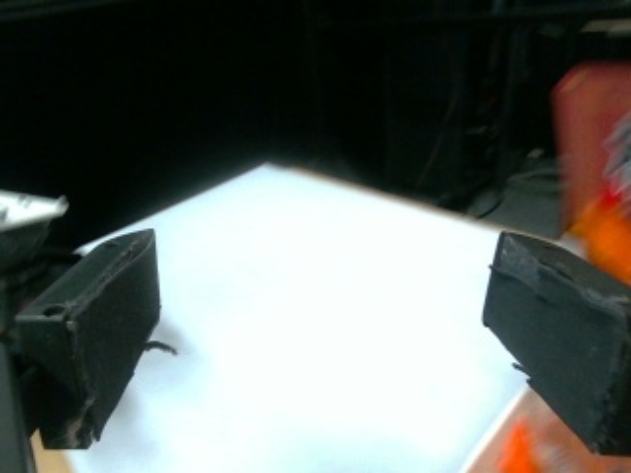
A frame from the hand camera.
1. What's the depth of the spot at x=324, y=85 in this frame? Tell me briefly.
That's 1.64 m.
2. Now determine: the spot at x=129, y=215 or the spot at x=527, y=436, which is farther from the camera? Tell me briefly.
The spot at x=129, y=215 sits farther back.
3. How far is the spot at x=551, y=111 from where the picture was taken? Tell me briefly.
Depth: 2.09 m.
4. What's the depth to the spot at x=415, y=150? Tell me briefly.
Roughly 1.69 m.
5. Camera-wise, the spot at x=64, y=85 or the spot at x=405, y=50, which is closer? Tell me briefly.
The closer one is the spot at x=64, y=85.
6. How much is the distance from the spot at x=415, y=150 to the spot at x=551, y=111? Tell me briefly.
Best guess: 0.86 m.
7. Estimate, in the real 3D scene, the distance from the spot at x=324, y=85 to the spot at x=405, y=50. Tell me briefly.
Somewhere around 0.33 m.
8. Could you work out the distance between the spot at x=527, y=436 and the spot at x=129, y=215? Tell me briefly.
Around 1.22 m.
